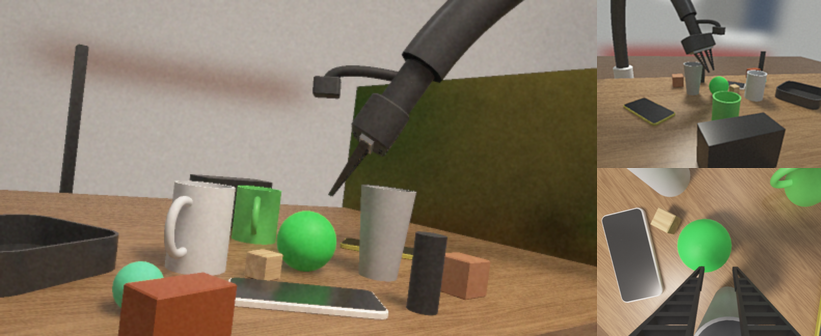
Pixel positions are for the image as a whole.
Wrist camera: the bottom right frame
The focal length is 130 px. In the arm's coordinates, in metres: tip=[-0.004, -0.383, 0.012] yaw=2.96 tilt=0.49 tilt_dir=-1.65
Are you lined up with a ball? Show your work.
Ball: at (704, 245)
Where the gripper would land: (720, 262)
Gap right in the image: about -0.017 m
Gap up in the image: about 0.022 m
Image right, in the arm's axes = (cos(yaw), sin(yaw)) = (cos(2.96), sin(2.96)) = (-0.984, 0.181)
Image up, in the arm's axes = (-sin(yaw), cos(yaw)) = (-0.181, -0.984)
Move = gap right * image right + gap up * image up = -0.017 * (-0.984, 0.181) + 0.022 * (-0.181, -0.984) = (0.013, -0.025) m
New position = tip + move = (-0.004, -0.383) + (0.013, -0.025) = (0.009, -0.408) m
Length of the move = sqrt(0.013^2 + (-0.025)^2) = 0.028 m
Lined up (within 0.02 m)? 0.028 >= 0.02, so no
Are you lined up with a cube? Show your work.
Cube: at (666, 221)
Where the gripper would land: (720, 262)
Gap right in the image: about -0.081 m
Gap up in the image: about 0.056 m
Image right, in the arm's axes = (cos(yaw), sin(yaw)) = (cos(2.96), sin(2.96)) = (-0.984, 0.181)
Image up, in the arm's axes = (-sin(yaw), cos(yaw)) = (-0.181, -0.984)
Move = gap right * image right + gap up * image up = -0.081 * (-0.984, 0.181) + 0.056 * (-0.181, -0.984) = (0.070, -0.070) m
New position = tip + move = (-0.004, -0.383) + (0.070, -0.070) = (0.066, -0.453) m
Length of the move = sqrt(0.070^2 + (-0.070)^2) = 0.099 m
Lined up (within 0.02 m)? 0.099 >= 0.02, so no
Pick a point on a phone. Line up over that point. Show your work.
Phone: at (633, 255)
Where the gripper would land: (720, 262)
Gap right in the image: about -0.146 m
Gap up in the image: about 0.005 m
Image right, in the arm's axes = (cos(yaw), sin(yaw)) = (cos(2.96), sin(2.96)) = (-0.984, 0.181)
Image up, in the arm's axes = (-sin(yaw), cos(yaw)) = (-0.181, -0.984)
Move = gap right * image right + gap up * image up = -0.146 * (-0.984, 0.181) + 0.005 * (-0.181, -0.984) = (0.143, -0.031) m
New position = tip + move = (-0.004, -0.383) + (0.143, -0.031) = (0.139, -0.414) m
Length of the move = sqrt(0.143^2 + (-0.031)^2) = 0.146 m
Lined up already (within 0.02 m)? 0.146 >= 0.02, so no
